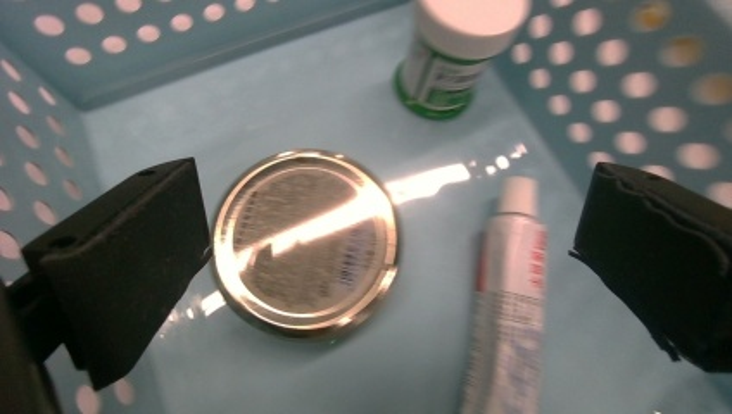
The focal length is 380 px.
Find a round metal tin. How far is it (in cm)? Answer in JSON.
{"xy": [304, 244], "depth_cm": 13.3}
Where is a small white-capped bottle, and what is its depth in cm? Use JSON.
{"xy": [449, 52], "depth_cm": 13.9}
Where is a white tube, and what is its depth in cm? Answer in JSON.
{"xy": [508, 292], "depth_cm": 13.4}
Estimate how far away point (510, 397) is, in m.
0.127
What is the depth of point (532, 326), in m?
0.133
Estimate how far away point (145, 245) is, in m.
0.064
